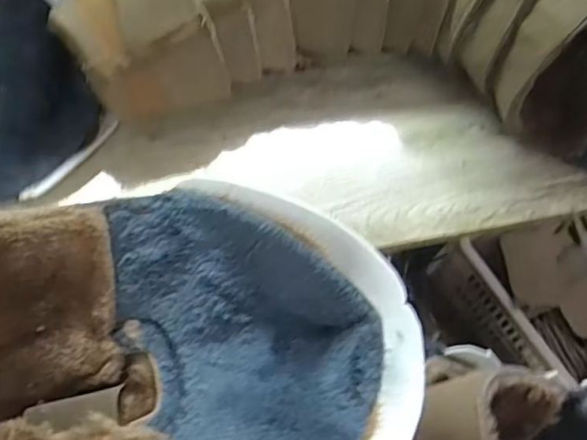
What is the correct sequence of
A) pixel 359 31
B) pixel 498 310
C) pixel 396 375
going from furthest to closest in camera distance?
pixel 498 310
pixel 359 31
pixel 396 375

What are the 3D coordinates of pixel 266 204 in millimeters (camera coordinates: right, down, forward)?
(-15, -8, 283)

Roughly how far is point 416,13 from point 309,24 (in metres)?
0.10

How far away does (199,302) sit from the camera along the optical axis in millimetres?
265

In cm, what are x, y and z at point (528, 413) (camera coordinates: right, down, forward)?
(14.4, 12.0, 35.1)

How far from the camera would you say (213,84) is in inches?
19.34

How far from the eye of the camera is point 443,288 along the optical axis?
1010 mm

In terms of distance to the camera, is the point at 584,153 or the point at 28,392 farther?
the point at 584,153

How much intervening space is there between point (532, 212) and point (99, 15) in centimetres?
42.3

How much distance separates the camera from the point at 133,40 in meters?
0.43

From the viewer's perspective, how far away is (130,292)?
0.27 m

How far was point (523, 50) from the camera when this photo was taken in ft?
1.67

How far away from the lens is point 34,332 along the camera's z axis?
26.4cm

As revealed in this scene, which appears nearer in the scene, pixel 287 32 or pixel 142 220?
pixel 142 220

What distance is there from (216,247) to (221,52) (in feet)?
0.85

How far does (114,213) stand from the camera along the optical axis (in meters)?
0.27

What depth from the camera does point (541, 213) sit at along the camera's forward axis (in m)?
0.55

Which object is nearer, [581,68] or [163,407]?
[163,407]

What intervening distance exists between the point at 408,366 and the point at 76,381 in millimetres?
166

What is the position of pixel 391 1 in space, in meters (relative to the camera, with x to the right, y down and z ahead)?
(0.087, -0.200, 0.519)

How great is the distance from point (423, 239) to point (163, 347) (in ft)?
1.01

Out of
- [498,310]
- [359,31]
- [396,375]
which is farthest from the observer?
[498,310]

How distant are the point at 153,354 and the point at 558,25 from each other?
1.407 feet
